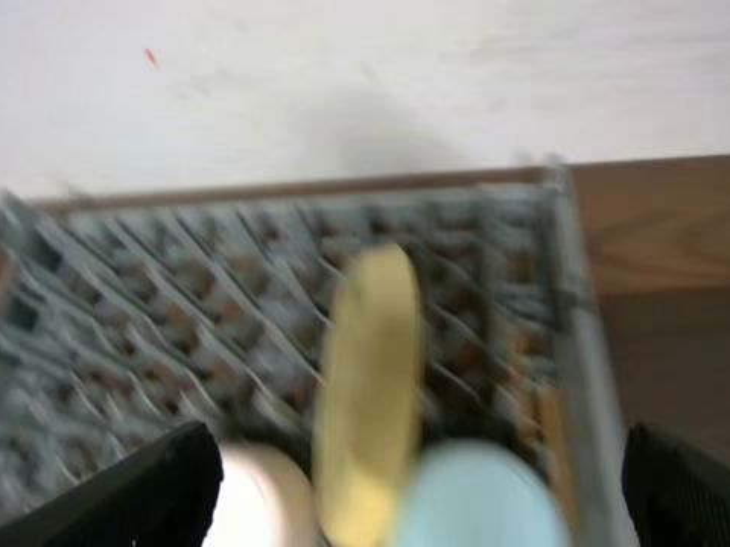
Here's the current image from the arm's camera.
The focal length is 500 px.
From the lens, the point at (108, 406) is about forty-four centimetres away.
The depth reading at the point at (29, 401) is forty-six centimetres.
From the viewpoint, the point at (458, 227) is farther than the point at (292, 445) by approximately eight centimetres.
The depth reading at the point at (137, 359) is forty-six centimetres.
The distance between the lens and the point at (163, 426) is forty-two centimetres.
